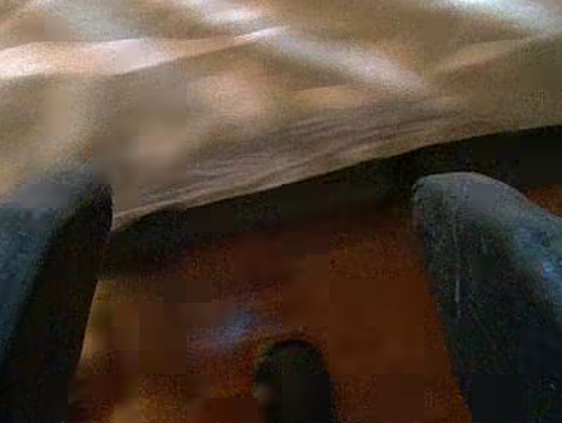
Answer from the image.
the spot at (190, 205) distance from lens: 34.7 centimetres
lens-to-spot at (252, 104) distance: 29.3 centimetres
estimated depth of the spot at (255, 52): 27.7 centimetres
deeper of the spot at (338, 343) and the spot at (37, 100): the spot at (338, 343)
